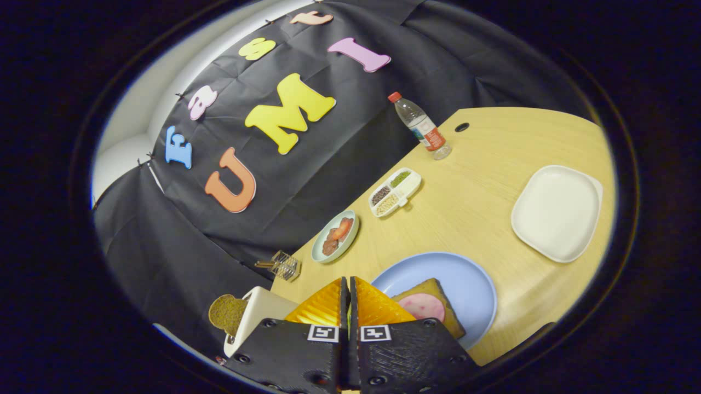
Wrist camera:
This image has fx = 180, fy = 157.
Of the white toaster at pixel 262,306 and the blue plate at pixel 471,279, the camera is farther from the white toaster.
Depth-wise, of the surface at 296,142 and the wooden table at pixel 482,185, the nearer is the wooden table at pixel 482,185.
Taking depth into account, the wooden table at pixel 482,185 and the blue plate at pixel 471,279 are 20 cm apart.
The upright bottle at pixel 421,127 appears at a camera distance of 38 cm.
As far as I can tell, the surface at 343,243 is 43 cm from the camera.
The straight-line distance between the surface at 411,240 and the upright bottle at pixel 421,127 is 31 cm.
